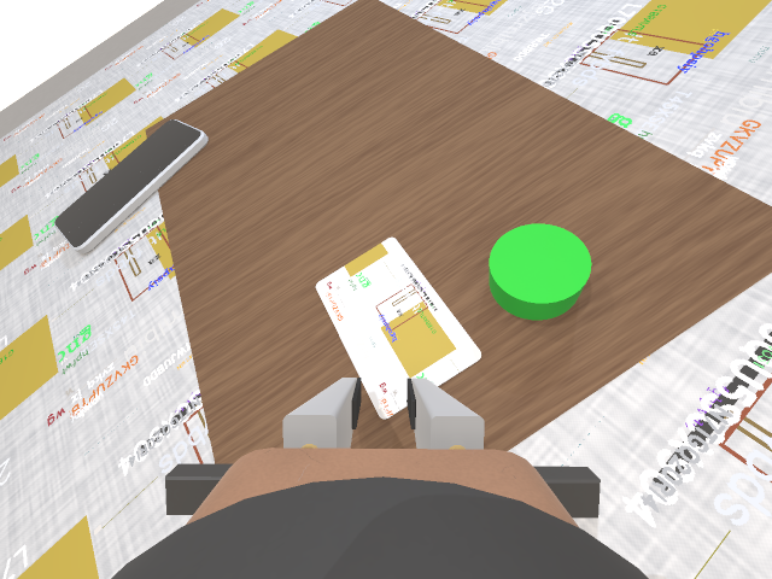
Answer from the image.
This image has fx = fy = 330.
To get my fingers lined up with the phone seen at (128, 185), which way and how far do I move sideways? (in inches) Spell it out.
Answer: Nine inches to the left
For the next grasp on the cap seen at (538, 270), shift left or shift right?
Answer: Right
How far off are the gripper fingertips from the point at (553, 118)? (in inches) Spell it out.
Answer: Seven inches
Say whether the card seen at (395, 325) is less than 0.9 inches from the pincer tips. Write 1 for yes and 0 for no.
Answer: 0
